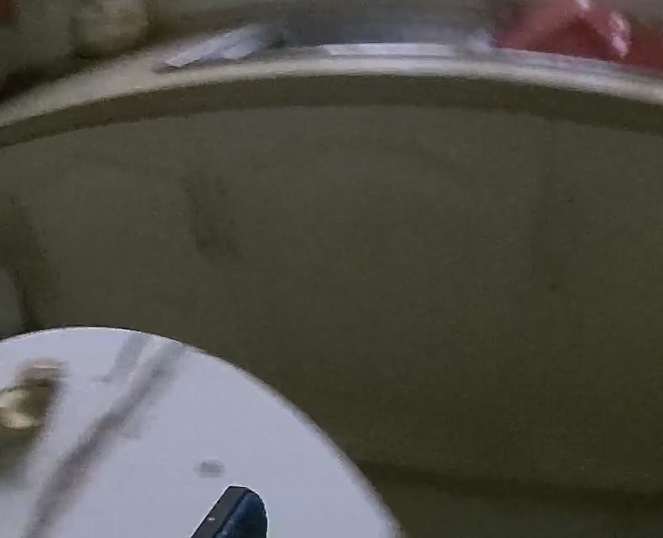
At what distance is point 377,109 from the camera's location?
0.585 meters

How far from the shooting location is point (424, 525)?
898mm

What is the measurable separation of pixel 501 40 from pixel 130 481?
2.397 ft

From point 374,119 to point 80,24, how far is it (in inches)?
36.95

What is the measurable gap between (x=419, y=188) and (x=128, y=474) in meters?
0.461

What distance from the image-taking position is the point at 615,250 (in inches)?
22.97

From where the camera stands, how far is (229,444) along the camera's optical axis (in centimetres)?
29.8

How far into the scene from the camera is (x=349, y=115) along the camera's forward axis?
600mm

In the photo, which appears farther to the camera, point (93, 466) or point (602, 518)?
point (602, 518)

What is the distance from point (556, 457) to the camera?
2.734 feet

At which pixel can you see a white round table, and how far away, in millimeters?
(263, 421), 309 millimeters

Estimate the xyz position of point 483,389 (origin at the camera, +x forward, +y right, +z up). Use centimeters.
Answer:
(78.6, 23.4, -18.7)

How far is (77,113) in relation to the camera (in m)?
0.717

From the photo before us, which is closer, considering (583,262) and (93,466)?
(93,466)

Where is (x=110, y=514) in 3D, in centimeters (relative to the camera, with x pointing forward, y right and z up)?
(26.7, -13.7, -13.3)

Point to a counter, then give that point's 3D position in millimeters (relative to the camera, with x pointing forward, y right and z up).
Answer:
(380, 86), at (569, 47, 204)

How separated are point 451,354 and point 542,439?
244 mm

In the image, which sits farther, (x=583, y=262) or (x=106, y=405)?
(x=583, y=262)

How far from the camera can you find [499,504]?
90.7 cm
